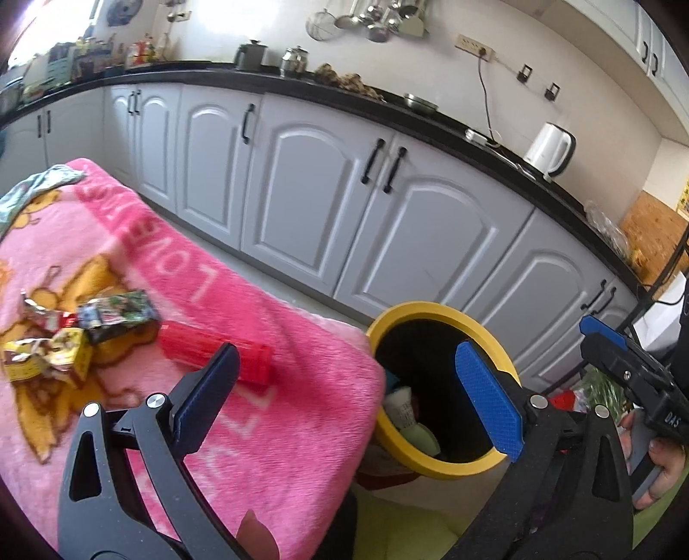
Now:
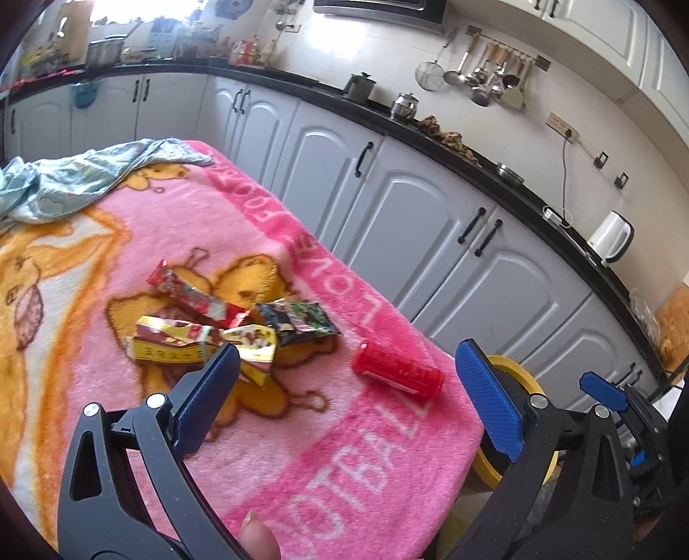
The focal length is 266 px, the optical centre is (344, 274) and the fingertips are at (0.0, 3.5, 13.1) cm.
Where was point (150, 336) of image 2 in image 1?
[10, 358]
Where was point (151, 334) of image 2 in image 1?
[10, 357]
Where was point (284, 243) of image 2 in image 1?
[120, 235]
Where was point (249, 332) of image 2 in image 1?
[62, 337]
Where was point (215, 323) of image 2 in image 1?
[51, 334]
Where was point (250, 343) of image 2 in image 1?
[64, 347]
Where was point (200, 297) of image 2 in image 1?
[42, 313]
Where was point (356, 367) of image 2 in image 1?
[168, 355]
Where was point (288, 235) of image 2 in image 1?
[125, 225]
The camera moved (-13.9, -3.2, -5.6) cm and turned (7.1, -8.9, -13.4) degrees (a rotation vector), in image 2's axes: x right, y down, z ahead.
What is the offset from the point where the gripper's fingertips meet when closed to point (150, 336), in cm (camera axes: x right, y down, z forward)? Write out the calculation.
Same point in image 1: (10, 358)
Lens distortion: too large to triangulate
Depth: about 16.2 cm
Right of the camera: about -15.1 cm
Down from the camera: about 4.9 cm
From the fingertips = (right, down, depth) - fingertips = (-15.1, 4.9, 16.2) - (0.0, 3.5, 13.1) = (-15.1, 1.4, 3.1) cm
Would closing now pinch that exact spot? no
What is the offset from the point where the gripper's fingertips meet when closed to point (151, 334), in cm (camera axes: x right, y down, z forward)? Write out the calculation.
Same point in image 1: (10, 357)
Lens distortion: too large to triangulate
Depth: about 16.3 cm
Right of the camera: about -15.1 cm
Down from the camera: about 4.7 cm
From the fingertips = (right, down, depth) - fingertips = (-15.1, 4.7, 16.3) - (0.0, 3.5, 13.1) = (-15.1, 1.2, 3.2) cm
Would closing now pinch that exact spot? no
